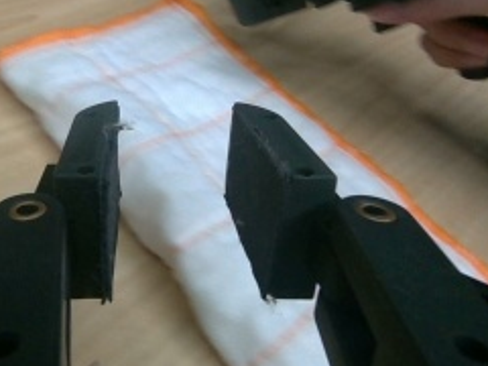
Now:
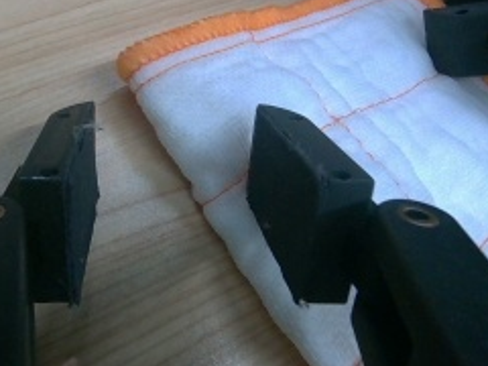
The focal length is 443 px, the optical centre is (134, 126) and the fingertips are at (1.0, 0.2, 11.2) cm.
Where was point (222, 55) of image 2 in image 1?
[51, 55]
